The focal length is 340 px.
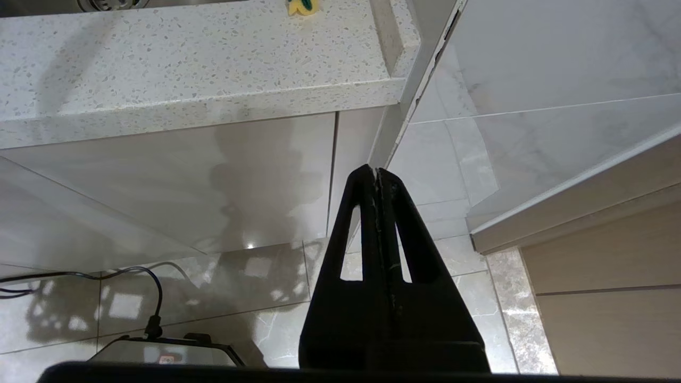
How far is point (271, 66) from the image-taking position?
0.28m

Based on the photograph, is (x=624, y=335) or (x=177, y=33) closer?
(x=177, y=33)

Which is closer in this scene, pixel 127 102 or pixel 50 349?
pixel 127 102

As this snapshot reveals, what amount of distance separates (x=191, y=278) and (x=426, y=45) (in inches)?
36.10

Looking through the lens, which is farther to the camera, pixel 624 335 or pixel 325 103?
pixel 624 335

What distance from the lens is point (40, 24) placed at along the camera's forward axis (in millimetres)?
276

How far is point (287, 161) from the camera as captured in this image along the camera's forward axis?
43.0 cm

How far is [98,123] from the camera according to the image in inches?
10.54

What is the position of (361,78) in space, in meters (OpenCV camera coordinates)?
(0.013, -0.093, 0.275)

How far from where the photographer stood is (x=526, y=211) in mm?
772

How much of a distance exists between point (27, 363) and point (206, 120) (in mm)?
1035

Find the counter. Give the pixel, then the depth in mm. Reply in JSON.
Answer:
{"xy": [187, 64], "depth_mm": 271}

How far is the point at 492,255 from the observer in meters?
0.99

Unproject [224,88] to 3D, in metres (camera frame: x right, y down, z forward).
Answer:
(-0.094, -0.082, 0.266)

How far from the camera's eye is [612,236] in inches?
27.00

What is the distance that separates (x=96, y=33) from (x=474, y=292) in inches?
38.75

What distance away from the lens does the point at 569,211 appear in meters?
0.67

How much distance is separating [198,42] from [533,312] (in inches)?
41.11
